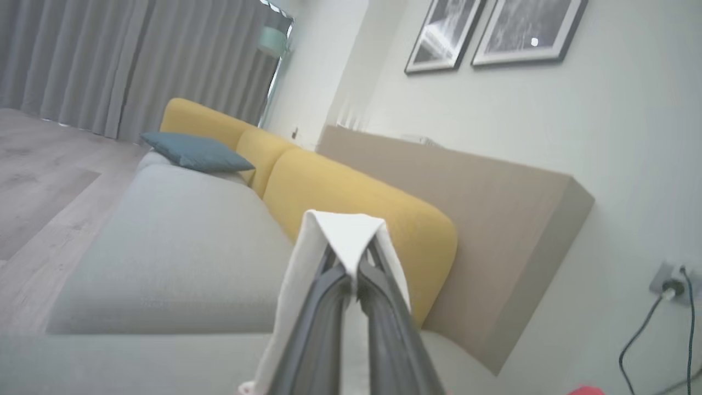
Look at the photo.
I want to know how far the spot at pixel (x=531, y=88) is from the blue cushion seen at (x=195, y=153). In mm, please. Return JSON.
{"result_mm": 1663}
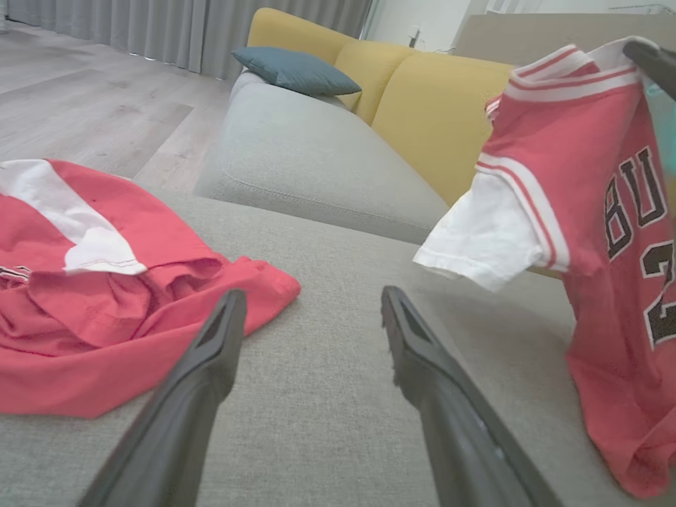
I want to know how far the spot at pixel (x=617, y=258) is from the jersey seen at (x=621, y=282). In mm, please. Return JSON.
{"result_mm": 20}
